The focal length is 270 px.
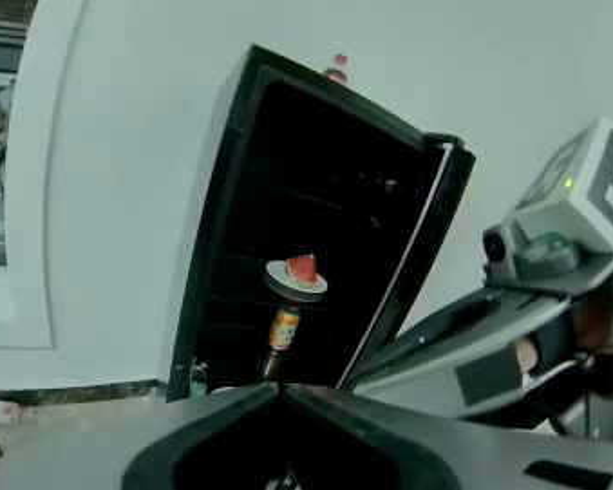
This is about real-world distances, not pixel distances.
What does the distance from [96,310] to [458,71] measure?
51.35 inches

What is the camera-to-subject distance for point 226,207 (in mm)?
344

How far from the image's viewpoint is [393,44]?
32.37 inches

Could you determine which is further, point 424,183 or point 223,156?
point 424,183

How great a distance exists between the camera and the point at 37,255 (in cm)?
44.9

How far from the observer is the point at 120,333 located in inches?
25.65

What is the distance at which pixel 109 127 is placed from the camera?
0.47 meters

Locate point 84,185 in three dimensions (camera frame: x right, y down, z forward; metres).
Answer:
(-0.483, -0.138, 0.481)

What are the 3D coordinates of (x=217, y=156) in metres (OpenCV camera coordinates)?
(-0.109, -0.112, 0.321)

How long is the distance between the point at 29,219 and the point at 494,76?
129.1 centimetres

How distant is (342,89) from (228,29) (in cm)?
41.4

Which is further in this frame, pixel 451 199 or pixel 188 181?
pixel 188 181

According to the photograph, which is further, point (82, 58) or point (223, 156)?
point (82, 58)

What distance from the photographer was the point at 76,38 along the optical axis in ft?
1.20

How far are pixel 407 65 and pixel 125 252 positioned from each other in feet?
3.62

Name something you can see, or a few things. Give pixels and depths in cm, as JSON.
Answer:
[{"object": "plate", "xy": [279, 273], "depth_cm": 59.5}]

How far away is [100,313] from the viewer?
59.7cm

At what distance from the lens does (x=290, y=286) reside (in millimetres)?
563
